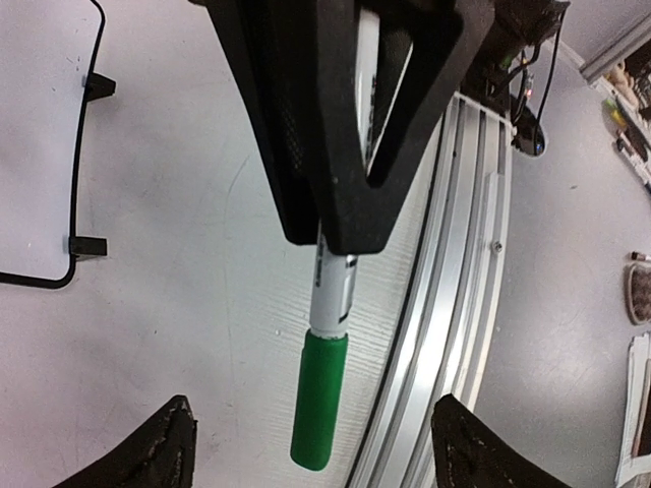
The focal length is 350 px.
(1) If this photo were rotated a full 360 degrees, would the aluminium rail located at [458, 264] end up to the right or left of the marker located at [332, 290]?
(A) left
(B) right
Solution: B
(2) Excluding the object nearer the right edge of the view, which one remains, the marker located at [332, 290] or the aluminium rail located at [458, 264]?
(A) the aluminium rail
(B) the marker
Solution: B
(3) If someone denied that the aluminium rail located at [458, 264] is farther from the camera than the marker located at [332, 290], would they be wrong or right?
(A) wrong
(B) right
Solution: A
